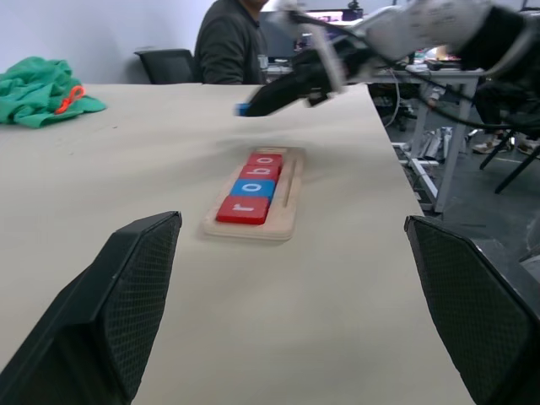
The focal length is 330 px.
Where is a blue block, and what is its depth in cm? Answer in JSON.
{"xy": [246, 187], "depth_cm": 24.1}
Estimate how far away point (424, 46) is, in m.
0.311
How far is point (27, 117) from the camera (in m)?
0.451
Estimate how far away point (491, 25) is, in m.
0.293
